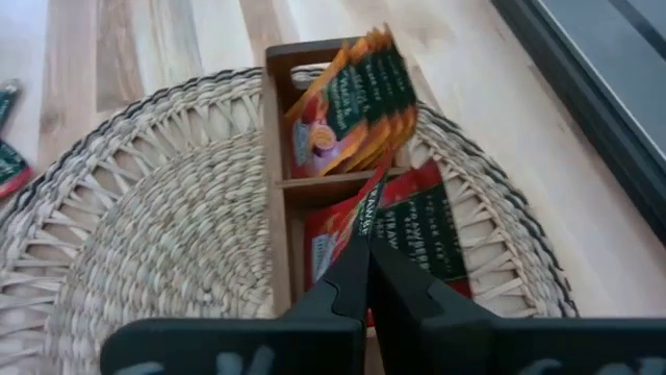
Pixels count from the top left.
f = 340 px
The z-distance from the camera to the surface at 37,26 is 30.5 centimeters.
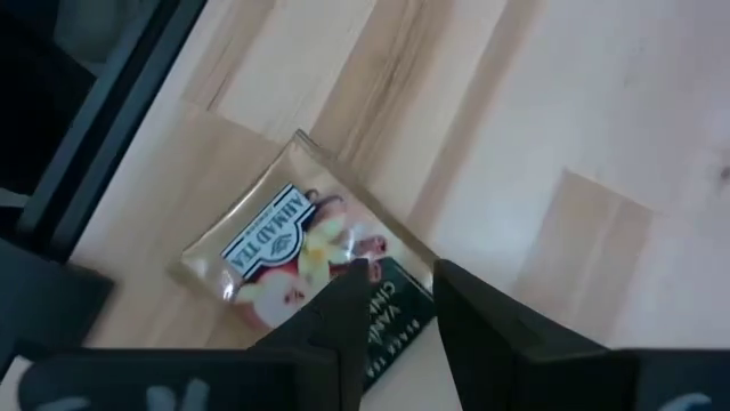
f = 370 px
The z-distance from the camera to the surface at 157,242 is 12.1 centimeters.
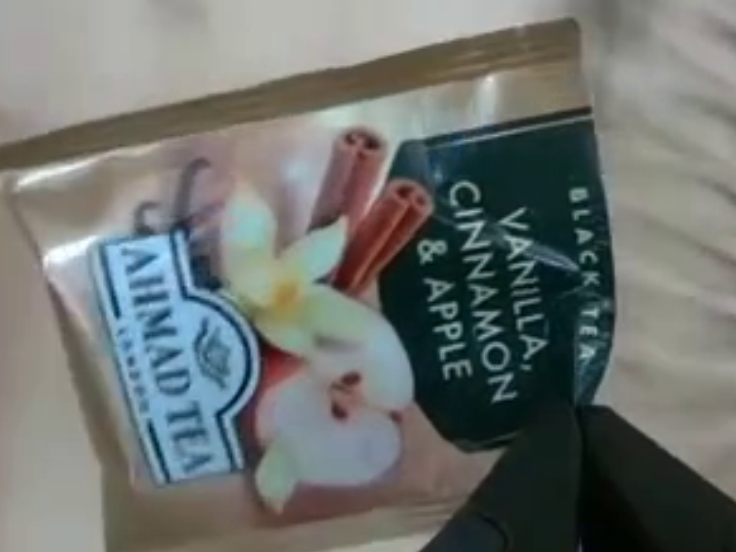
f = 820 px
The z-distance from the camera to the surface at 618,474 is 7.9 centimeters.
